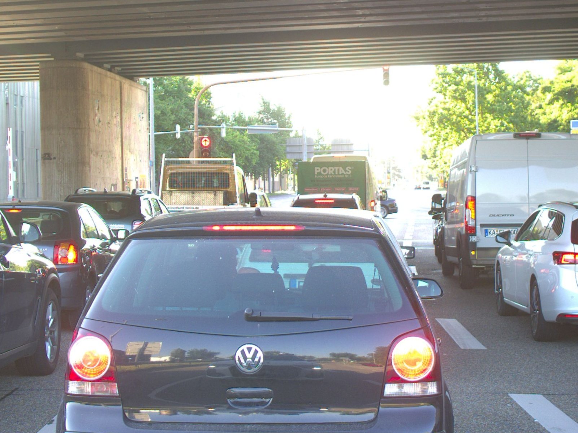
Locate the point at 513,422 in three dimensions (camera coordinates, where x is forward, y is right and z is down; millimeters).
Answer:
(8512, 1545, 1407)

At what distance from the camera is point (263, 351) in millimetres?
4644

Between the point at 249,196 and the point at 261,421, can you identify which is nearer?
the point at 261,421

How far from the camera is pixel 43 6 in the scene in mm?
23123

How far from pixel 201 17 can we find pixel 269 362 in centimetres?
2135

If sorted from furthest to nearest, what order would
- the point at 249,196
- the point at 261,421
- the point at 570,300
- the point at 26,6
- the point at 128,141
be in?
1. the point at 128,141
2. the point at 249,196
3. the point at 26,6
4. the point at 570,300
5. the point at 261,421

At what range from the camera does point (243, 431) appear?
460cm

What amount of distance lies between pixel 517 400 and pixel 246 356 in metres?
5.10

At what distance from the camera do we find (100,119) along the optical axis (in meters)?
31.1

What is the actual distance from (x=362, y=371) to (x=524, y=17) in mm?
22257

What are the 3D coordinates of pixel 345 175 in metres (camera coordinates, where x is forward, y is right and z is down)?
(28.96, 1.33, -0.96)

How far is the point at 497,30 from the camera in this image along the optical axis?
94.7 feet

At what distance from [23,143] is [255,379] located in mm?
72556

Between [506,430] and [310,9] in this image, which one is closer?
[506,430]

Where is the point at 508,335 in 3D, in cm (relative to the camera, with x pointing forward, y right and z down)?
(1383, 245, 132)

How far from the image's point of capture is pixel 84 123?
30509mm

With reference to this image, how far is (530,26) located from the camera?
28684mm

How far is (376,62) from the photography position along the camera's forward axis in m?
35.5

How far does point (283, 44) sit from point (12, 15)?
25.4 feet

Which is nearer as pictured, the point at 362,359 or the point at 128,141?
the point at 362,359

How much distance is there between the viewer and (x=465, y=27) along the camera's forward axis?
2902cm

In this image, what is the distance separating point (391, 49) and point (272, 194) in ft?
24.0

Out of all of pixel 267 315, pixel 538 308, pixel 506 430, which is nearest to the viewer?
pixel 267 315
